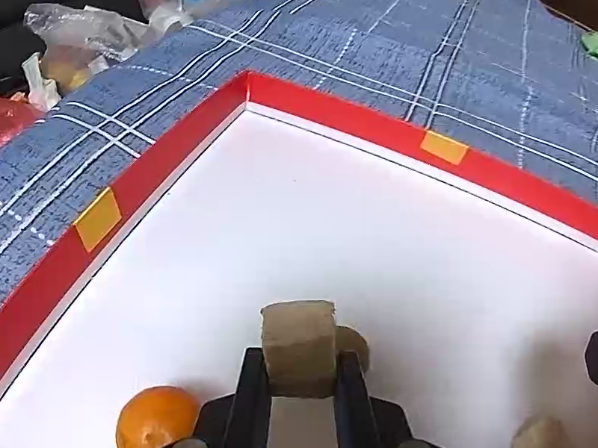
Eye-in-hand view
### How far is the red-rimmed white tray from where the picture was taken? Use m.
0.227

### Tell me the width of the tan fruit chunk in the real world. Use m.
0.018

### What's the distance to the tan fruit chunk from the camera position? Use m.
0.106

